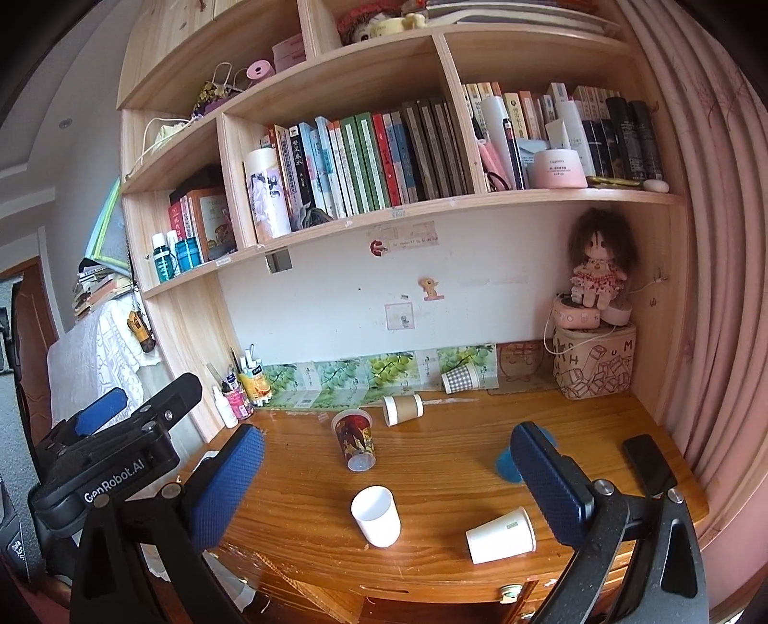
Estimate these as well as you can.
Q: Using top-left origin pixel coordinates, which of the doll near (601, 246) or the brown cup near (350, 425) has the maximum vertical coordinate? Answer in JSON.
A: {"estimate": "the brown cup"}
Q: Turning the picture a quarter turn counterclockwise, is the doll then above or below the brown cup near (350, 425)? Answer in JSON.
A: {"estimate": "above"}
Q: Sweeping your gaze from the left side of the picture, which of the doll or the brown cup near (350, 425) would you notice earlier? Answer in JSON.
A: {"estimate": "the brown cup"}
